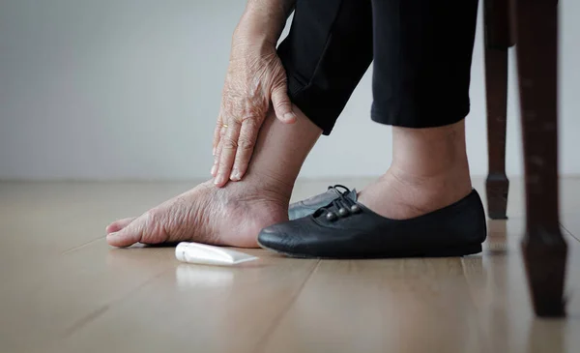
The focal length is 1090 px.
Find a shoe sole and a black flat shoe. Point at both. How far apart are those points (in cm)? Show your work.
Shoe sole: pixel (411, 254), depth ≈ 117.1 cm
Black flat shoe: pixel (380, 232), depth ≈ 116.0 cm
Gap across the image ≈ 4.2 cm
Depth gap = 117.1 - 116.0 = 1.1 cm
Total distance = √(gap across the image² + depth gap²) = √(4.2² + 1.1²) = 4.3 cm
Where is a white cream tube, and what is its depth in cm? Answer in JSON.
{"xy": [210, 254], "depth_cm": 115.7}
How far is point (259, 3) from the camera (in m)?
1.315
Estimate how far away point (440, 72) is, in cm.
107.0
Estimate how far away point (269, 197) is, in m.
1.299
